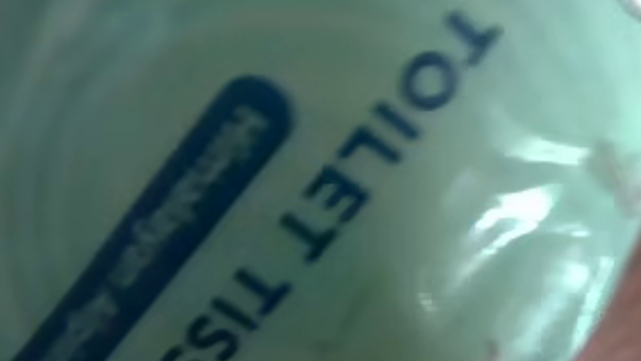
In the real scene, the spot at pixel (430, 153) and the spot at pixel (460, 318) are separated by 21mm, point to point.
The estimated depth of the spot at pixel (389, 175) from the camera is 82mm.
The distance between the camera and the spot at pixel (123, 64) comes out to 76mm.
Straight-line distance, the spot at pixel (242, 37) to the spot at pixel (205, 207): 18mm.
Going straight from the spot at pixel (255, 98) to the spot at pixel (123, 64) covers 12mm.
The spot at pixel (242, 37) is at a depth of 77mm.
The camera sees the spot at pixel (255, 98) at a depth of 78mm.
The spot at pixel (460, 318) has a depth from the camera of 88mm.
